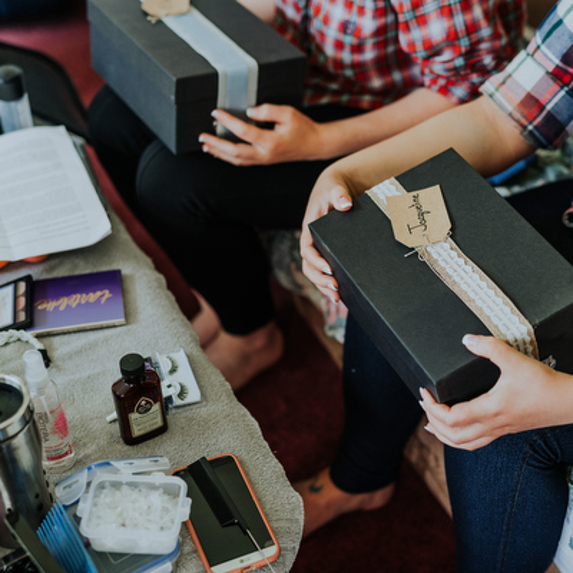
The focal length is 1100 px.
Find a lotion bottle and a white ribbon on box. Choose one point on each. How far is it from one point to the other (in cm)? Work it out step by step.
Lotion bottle: pixel (49, 414), depth ≈ 108.7 cm
White ribbon on box: pixel (469, 282), depth ≈ 112.7 cm
Gap in the image plane ≈ 43.7 cm
Depth gap = 112.7 - 108.7 = 4.0 cm
Distance = sqrt(gap in the image plane^2 + depth gap^2) = sqrt(43.7^2 + 4.0^2) = 43.9 cm
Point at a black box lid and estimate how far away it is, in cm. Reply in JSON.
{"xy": [431, 304], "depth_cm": 111.9}
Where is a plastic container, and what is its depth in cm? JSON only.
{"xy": [138, 512], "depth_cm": 104.7}
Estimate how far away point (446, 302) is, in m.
1.118
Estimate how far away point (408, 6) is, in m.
1.469
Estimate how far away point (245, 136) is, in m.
1.471
